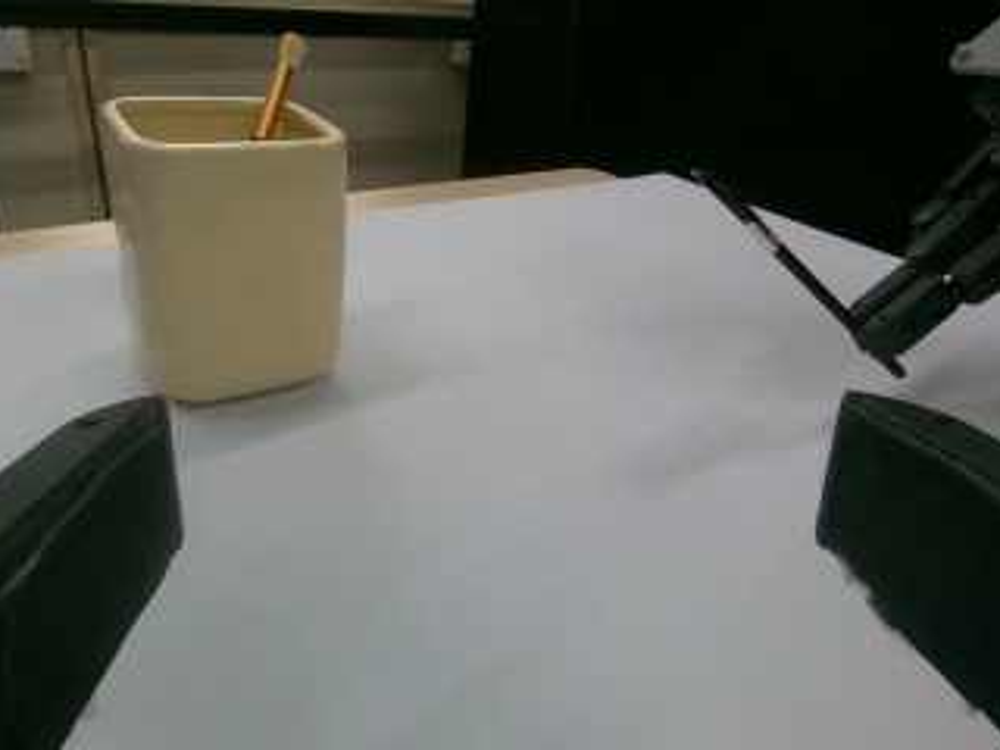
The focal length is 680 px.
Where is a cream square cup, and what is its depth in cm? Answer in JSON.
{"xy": [226, 201], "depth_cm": 24.2}
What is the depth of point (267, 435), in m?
0.278
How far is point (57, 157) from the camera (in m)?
1.349
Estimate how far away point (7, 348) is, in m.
0.314
